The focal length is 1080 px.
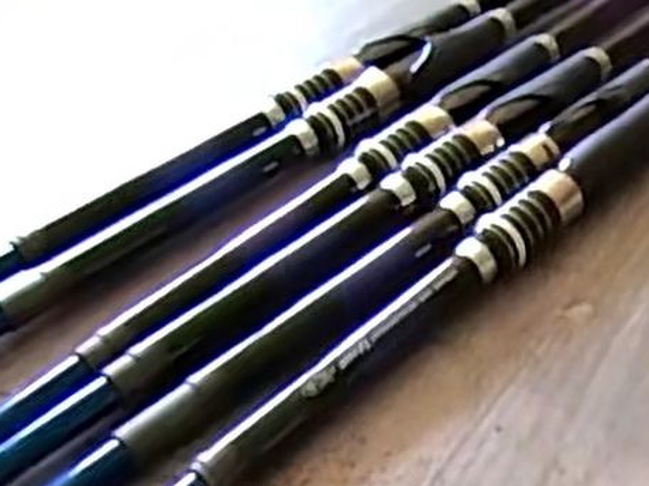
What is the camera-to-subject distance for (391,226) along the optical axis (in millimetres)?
539

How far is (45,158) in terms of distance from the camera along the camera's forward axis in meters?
0.68

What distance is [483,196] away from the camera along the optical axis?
0.53 m

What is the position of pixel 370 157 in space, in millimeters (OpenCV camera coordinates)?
(24, -45, 567)

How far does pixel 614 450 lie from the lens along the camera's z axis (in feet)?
1.39

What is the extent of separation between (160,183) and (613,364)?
0.872 ft

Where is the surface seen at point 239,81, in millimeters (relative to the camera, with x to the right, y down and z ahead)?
(-58, -112, 748)

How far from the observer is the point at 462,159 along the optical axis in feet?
1.84

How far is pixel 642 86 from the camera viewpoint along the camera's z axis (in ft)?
1.96

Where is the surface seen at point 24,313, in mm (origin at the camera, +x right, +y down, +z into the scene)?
(-139, 32, 521)

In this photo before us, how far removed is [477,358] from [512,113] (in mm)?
182

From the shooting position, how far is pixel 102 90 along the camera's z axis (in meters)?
0.75

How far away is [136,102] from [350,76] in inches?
6.67

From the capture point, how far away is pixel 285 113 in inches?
24.55

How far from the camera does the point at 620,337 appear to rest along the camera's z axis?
1.550 ft

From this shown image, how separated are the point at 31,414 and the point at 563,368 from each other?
0.729ft

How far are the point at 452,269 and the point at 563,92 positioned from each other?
174mm
